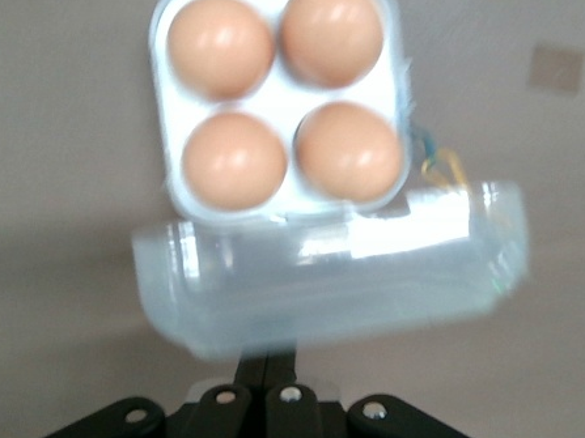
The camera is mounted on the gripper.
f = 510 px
width of the tan egg located at (219, 42)? No need to be exact.
Approx. 39 mm.
Can you tell how far the tan egg located at (219, 42) is from the camera? No need to be exact.
Approx. 183 mm.
